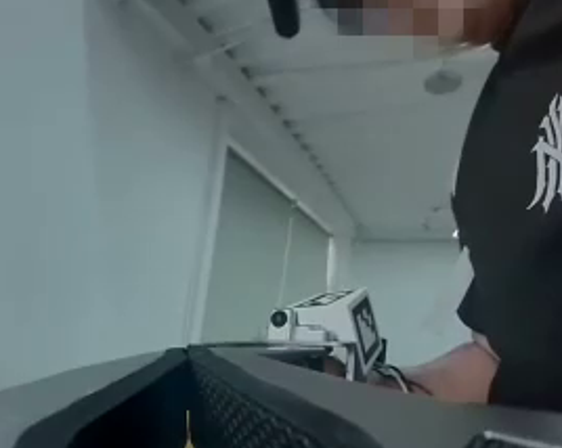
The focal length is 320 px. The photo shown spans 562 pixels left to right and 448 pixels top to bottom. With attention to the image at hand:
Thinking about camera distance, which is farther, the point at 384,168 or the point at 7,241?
the point at 384,168

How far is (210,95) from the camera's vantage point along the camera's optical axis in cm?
185.2

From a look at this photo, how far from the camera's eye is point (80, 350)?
1.035 m

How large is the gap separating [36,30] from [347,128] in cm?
233.1

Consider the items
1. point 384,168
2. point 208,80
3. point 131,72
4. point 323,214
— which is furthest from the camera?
point 323,214

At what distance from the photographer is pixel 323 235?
435.0cm

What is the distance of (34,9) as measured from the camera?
77.8 centimetres

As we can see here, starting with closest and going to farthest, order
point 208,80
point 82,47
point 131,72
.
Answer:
1. point 82,47
2. point 131,72
3. point 208,80

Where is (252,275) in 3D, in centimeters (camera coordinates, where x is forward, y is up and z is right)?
(263.0, -42.4, -22.2)

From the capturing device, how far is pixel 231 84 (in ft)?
6.247

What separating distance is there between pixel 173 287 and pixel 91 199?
0.660m

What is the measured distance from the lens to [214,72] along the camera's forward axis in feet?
5.729

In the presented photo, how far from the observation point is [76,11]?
949 mm

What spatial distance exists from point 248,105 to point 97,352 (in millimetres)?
1774

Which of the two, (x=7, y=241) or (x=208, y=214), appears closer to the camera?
(x=7, y=241)

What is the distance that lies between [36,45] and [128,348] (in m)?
1.352

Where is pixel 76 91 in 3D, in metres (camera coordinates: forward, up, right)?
(0.988, 0.530, -0.773)

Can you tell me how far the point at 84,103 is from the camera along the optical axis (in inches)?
40.48

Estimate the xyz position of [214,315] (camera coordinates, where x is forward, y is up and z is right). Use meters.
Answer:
(2.151, -0.641, -0.433)

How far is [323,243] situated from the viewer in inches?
170.87

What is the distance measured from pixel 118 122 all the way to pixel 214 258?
3.859ft

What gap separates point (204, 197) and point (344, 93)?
1269 mm

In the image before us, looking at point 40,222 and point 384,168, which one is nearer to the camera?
point 40,222
